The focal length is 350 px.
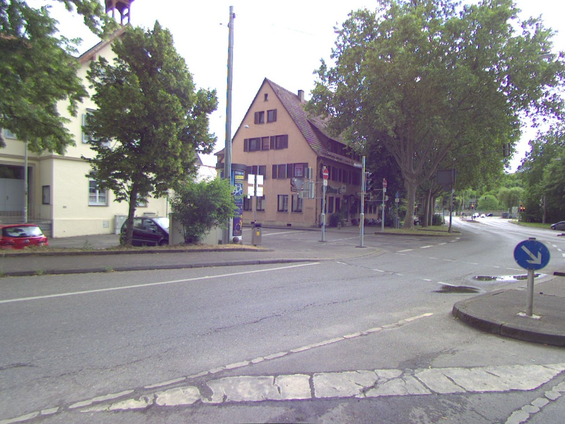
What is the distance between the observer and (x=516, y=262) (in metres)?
4.98

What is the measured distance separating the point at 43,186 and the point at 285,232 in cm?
1566

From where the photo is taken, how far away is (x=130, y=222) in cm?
1165

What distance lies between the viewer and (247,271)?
8585 millimetres

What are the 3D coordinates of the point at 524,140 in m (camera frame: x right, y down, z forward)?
(52.82, -14.93, 76.67)

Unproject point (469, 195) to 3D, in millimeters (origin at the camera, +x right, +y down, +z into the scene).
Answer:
(41938, -3554, 78707)

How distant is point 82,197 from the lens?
844 inches

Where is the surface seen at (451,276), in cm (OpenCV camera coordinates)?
(414, 153, 858)

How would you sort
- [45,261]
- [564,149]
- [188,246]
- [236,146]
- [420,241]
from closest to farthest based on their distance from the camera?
[45,261] → [188,246] → [420,241] → [236,146] → [564,149]

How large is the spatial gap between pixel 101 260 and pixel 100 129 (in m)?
3.73

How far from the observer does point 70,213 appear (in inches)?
825

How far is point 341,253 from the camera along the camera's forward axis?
12.4 metres

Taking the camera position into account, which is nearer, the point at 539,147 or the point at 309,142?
the point at 309,142

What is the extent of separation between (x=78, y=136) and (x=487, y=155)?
33.5 m

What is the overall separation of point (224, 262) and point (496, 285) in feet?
21.1

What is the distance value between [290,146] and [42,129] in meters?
23.3

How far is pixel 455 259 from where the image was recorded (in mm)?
11816

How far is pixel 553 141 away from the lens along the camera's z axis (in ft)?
243

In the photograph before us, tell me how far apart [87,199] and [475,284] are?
22.0 metres

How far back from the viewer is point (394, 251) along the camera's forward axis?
45.4ft

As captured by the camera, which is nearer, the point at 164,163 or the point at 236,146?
the point at 164,163

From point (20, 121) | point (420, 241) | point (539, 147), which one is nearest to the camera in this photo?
point (20, 121)

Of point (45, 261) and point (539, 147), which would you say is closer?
point (45, 261)
